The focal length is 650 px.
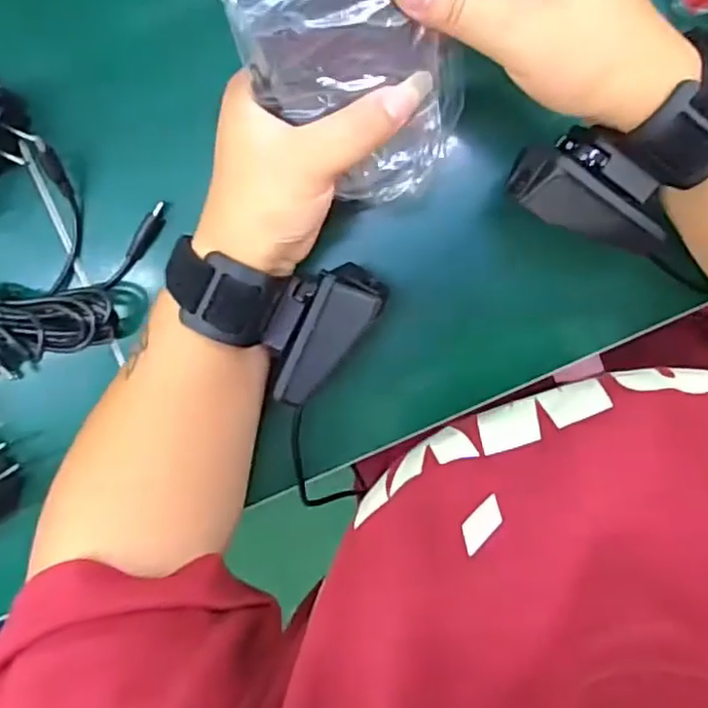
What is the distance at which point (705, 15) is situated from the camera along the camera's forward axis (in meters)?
0.307

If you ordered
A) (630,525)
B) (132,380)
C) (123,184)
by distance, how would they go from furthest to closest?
(123,184) → (132,380) → (630,525)

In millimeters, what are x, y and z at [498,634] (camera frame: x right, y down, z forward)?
(45, 81, 212)

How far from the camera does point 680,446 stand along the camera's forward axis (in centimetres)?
23.7

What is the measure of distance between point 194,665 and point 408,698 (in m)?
0.097

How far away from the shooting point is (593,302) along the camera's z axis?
0.368m

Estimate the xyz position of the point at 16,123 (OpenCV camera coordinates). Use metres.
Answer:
(-0.174, -0.124, 0.340)

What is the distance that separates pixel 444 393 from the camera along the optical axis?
39.5 cm

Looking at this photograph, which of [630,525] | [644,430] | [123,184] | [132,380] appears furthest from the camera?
[123,184]

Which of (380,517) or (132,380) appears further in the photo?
(132,380)

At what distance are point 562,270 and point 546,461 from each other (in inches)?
5.81

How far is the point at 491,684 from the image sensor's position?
20.2 cm

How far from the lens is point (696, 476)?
0.224 meters

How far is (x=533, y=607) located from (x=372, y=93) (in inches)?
7.39

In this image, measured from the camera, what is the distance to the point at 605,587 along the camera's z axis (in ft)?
0.694

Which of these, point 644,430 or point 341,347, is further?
point 341,347

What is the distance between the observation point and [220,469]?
330mm

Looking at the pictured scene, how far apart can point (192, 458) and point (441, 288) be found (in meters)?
0.167

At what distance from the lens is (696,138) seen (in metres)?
0.215

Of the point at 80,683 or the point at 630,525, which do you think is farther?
the point at 80,683

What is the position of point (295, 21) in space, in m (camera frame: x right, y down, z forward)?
(-0.020, -0.119, 0.217)

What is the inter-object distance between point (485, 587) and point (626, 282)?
0.680 feet

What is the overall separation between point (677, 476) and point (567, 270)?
0.167 metres
